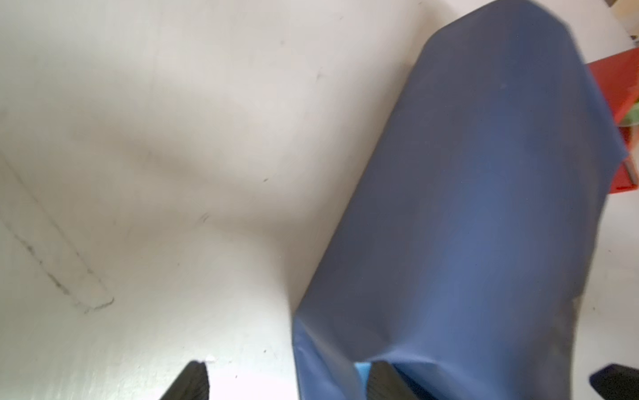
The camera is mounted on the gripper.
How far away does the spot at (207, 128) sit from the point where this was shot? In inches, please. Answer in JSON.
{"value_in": 5.7}
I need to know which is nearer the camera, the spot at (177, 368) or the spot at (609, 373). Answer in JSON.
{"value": "spot at (177, 368)"}
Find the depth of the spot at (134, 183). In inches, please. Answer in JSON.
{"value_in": 4.9}
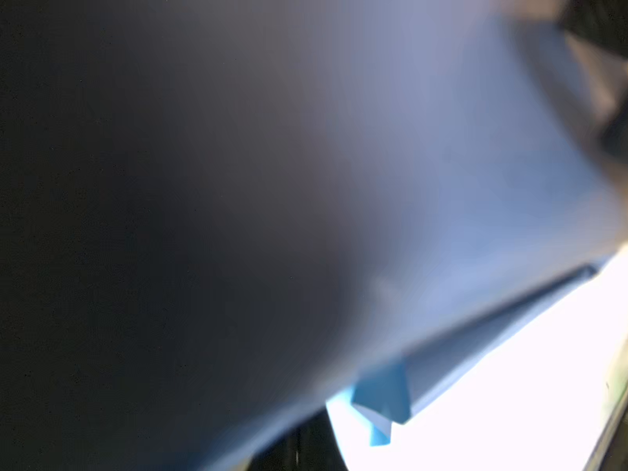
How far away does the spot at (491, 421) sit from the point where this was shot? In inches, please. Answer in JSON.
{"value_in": 6.5}
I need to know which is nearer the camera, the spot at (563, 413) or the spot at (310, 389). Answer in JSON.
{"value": "spot at (310, 389)"}
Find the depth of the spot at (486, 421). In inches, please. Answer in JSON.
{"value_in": 6.4}
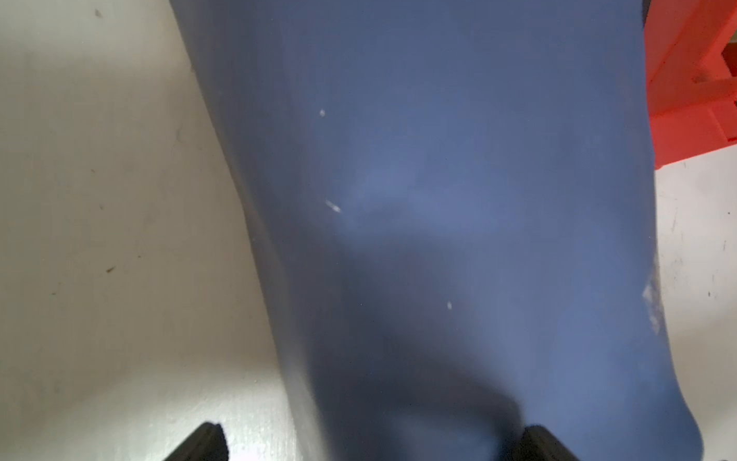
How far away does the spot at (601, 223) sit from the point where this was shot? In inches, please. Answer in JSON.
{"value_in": 4.2}
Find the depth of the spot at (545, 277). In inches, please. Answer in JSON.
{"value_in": 3.7}
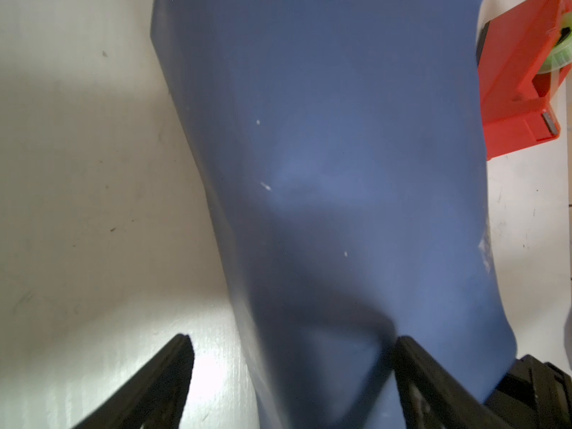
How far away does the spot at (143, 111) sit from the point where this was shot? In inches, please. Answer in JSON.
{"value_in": 4.7}
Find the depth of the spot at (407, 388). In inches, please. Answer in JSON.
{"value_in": 3.2}
